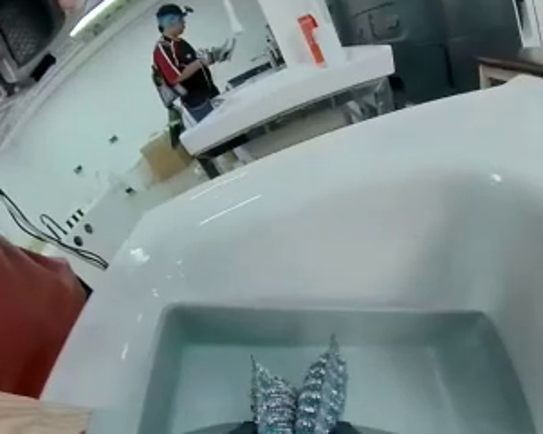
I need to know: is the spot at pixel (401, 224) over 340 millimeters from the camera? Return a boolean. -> False
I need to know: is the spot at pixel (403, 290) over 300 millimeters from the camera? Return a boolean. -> False
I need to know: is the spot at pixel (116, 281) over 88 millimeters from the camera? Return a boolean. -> True
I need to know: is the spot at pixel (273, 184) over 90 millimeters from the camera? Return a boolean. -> True
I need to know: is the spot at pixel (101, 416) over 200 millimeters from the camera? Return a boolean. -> False
